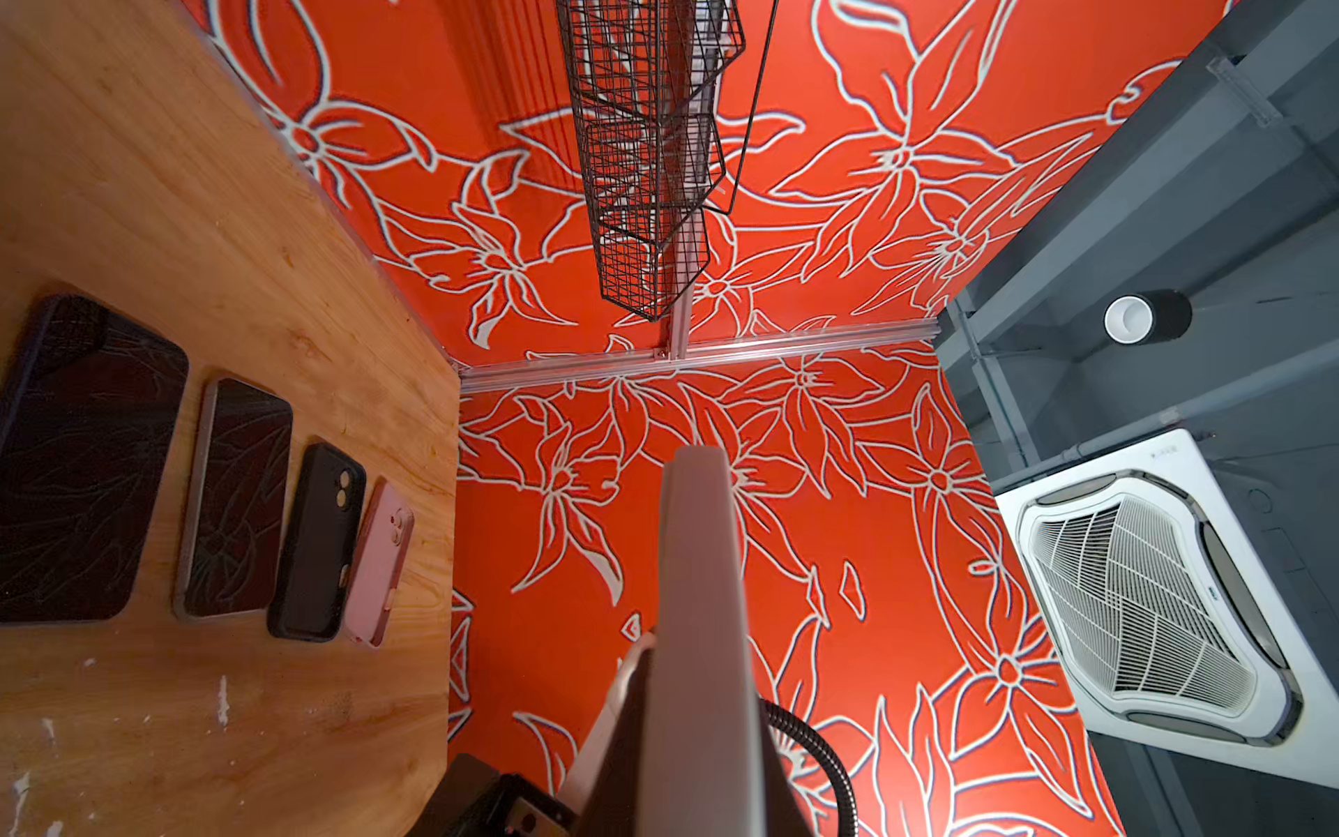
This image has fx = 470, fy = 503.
### The pink case seen at 388,524 should sit in the middle of the final image. Adding canvas is not allowed, only trimming: which side, right or left?
right

### Turned upside down by a half turn, would the image show the pink case seen at 388,524 in its left half?
no

